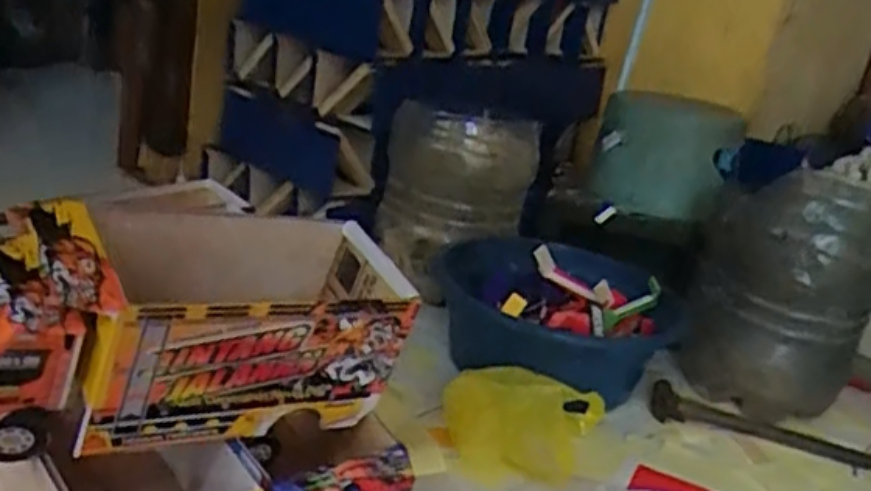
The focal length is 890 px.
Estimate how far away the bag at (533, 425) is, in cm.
105.7
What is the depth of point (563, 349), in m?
1.16
